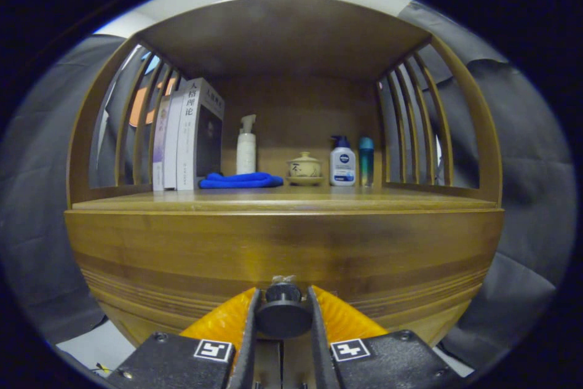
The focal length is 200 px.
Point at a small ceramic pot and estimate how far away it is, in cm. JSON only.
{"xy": [304, 167], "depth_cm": 40.3}
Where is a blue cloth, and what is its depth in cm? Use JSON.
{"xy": [257, 179], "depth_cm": 34.1}
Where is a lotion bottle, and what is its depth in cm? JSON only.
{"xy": [246, 139], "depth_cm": 41.7}
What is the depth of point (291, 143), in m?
0.465
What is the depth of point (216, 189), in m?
0.319
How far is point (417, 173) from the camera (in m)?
0.327
